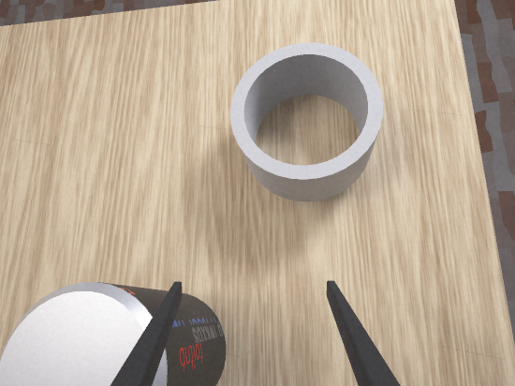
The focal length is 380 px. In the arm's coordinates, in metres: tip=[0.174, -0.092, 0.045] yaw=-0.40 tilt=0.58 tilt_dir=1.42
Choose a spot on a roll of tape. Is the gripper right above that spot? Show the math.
Roll of tape: at (301, 80)
Going straight down, the gripper lands at: (275, 295)
Offset right in the image ≈ 0.023 m
Offset up in the image ≈ 0.149 m
Image right, in the arm's axes = (cos(yaw), sin(yaw)) = (cos(-0.40), sin(-0.40)) = (0.921, -0.389)
Image up, in the arm's axes = (-sin(yaw), cos(yaw)) = (0.389, 0.921)
Move = offset right * image right + offset up * image up = 0.023 * (0.921, -0.389) + 0.149 * (0.389, 0.921) = (0.079, 0.128) m
Goal = tip + move = (0.174, -0.092) + (0.079, 0.128) = (0.253, 0.036) m
Length of the move = sqrt(0.079^2 + 0.128^2) = 0.150 m
Lined up (within 0.02 m)? 0.150 >= 0.02, so no
